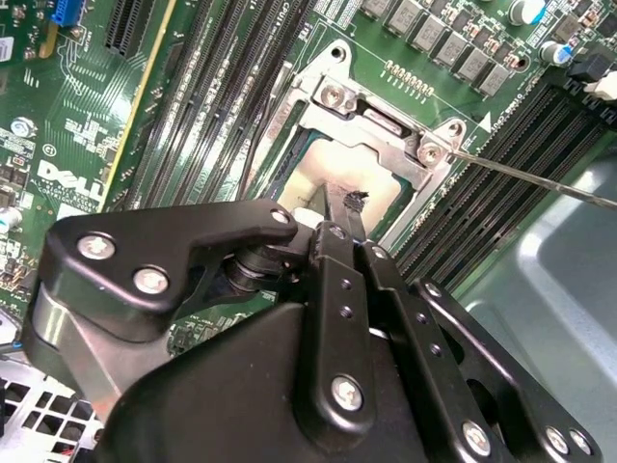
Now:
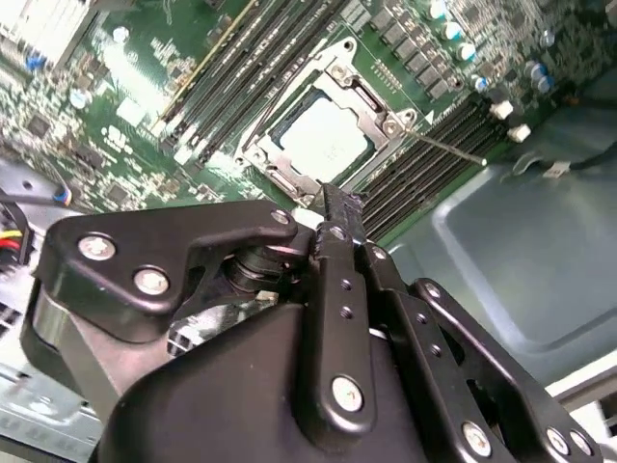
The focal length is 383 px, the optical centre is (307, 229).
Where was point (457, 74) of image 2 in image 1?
[518, 49]
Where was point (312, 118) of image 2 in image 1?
[312, 168]
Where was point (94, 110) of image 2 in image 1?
[28, 227]
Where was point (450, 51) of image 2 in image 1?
[501, 17]
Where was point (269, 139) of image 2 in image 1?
hidden
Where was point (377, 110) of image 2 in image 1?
[404, 134]
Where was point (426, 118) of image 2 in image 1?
[481, 125]
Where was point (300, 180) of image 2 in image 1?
hidden
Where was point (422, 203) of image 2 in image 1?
[498, 241]
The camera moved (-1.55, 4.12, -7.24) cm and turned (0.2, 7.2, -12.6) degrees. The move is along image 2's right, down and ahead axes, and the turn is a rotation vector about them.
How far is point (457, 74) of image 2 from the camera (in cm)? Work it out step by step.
Same point in image 1: (518, 49)
Lens distortion: small
Corrected for the turn = (518, 49) rotated by (-0.2, -7.2, 12.6) degrees = (490, 104)
Disparity in x = 490 − 457 = 33 px
Pixels from centre = 490 − 307 = 183 px
Depth = (focal length × move right − pixels from centre × move ahead) / disparity = (383 × (-1.55) − 183 × (-7.24)) / 33 = (-593.65 − (-1324.92)) / 33 = 731.27 / 33 = 22.2 cm
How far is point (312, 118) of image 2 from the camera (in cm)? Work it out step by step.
Same point in image 1: (312, 168)
Lens distortion: small
Corrected for the turn = (312, 168) rotated by (-0.2, -7.2, 12.6) degrees = (277, 166)
Disparity in y = 166 − 118 = 48 px
Pixels from centre = 166 − 229 = -63 px
Depth = (focal length × move down − pixels from centre × move ahead) / disparity = (383 × 4.12 − (-63) × (-7.24)) / 48 = (1577.96 − 456.12) / 48 = 1121.84 / 48 = 23.4 cm
